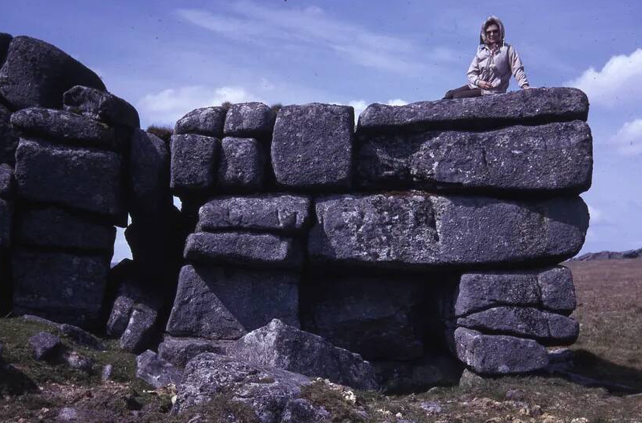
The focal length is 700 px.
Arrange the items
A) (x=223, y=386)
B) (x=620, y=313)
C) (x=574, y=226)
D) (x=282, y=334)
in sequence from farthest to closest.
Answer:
(x=620, y=313) > (x=574, y=226) > (x=282, y=334) > (x=223, y=386)

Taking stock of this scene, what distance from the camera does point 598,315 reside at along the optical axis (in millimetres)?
23324

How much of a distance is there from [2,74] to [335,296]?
9.11 meters

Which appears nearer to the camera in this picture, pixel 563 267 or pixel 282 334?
pixel 282 334

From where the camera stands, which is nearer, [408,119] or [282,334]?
[282,334]

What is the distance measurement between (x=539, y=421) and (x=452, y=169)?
17.9ft

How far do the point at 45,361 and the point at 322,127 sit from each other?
6.70 metres

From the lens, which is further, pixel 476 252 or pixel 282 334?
pixel 476 252

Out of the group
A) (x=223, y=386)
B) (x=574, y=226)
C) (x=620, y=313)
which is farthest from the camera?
(x=620, y=313)

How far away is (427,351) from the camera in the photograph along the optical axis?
15405 millimetres

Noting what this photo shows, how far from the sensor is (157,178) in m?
15.3

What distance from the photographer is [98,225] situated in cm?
1502

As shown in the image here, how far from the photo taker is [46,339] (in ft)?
37.7

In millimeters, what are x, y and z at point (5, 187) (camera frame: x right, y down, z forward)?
(-6314, -481, 13991)

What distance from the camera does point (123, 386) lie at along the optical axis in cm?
1097

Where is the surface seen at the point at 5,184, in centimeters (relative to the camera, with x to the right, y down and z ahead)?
(-632, -54, 1403)

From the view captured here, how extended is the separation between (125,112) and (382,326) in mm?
7152

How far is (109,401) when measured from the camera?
31.7 ft

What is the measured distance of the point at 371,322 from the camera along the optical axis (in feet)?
48.3

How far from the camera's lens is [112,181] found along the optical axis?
14.7 metres

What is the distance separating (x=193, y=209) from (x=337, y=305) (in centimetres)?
406

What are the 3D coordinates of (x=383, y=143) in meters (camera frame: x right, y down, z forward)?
(1.28, -1.39, 14.43)

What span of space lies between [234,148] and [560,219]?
6620mm
